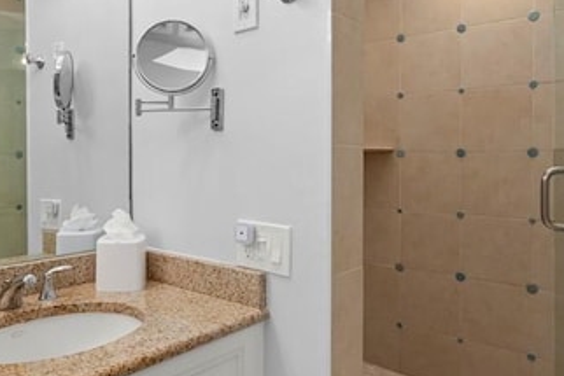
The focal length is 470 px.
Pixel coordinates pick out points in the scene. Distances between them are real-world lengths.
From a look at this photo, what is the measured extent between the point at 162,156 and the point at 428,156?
1.60 meters

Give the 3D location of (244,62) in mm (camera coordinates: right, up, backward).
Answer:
(-112, 360, -1320)

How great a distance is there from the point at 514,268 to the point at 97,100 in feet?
6.73

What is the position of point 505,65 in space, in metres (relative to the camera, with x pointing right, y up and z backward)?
(1.07, 0.60, -2.35)

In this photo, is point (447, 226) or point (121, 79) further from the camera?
point (447, 226)

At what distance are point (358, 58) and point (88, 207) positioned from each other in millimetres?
1021

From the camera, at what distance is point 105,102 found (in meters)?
1.62

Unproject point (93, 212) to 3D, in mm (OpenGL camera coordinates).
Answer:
(-658, -83, -1598)

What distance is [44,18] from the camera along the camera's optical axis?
4.89 ft

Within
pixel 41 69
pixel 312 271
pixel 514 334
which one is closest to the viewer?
pixel 312 271

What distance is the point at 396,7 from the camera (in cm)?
266

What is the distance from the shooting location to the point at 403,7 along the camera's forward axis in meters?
2.63

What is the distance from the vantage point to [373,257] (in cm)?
284

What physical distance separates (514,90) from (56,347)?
7.29ft

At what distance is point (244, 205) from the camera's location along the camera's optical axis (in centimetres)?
133

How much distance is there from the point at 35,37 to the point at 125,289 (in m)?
0.87

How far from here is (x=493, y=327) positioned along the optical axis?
8.07ft

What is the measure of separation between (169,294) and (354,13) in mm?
952

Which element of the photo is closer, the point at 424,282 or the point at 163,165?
the point at 163,165

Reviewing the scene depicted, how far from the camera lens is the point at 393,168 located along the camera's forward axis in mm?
2740

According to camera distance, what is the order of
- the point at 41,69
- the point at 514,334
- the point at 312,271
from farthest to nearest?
the point at 514,334 > the point at 41,69 > the point at 312,271

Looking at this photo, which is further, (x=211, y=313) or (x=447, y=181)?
(x=447, y=181)

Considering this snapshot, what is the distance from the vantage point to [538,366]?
2.35 meters
